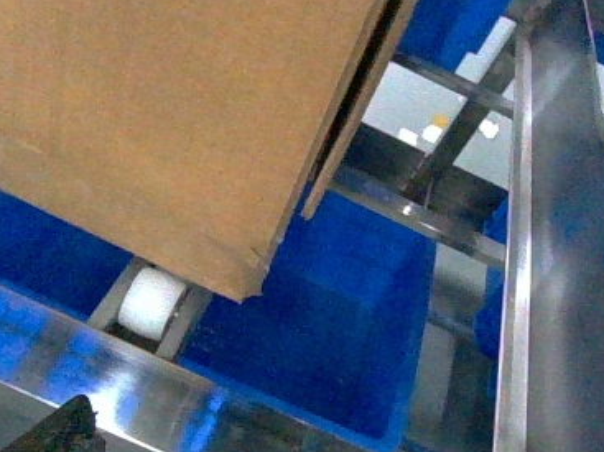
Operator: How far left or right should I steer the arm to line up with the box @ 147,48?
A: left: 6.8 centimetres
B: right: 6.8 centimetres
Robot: A
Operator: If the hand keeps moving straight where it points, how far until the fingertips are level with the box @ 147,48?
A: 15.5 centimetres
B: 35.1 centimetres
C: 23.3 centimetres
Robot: A
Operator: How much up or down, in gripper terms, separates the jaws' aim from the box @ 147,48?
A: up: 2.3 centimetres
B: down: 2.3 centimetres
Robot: A
